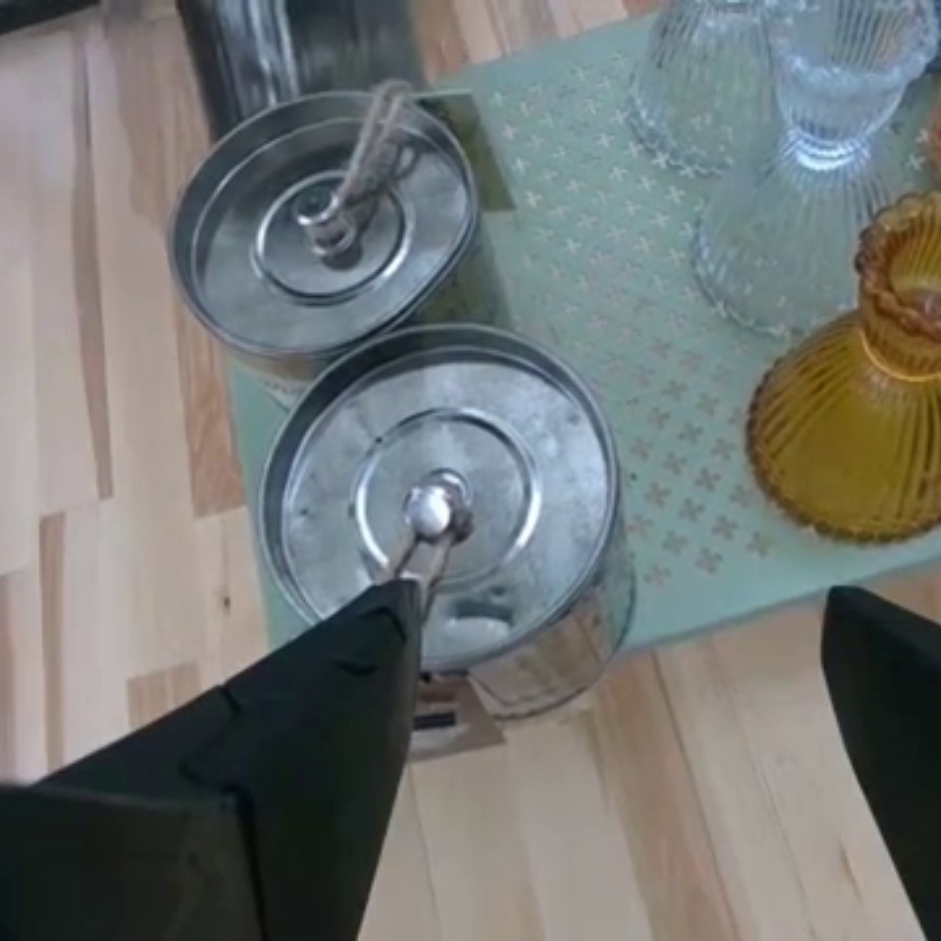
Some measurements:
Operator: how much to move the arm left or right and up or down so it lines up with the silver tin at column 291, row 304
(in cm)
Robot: 6.6 cm to the left, 2.5 cm up
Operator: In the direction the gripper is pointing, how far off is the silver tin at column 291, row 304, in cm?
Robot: Roughly 9.2 cm
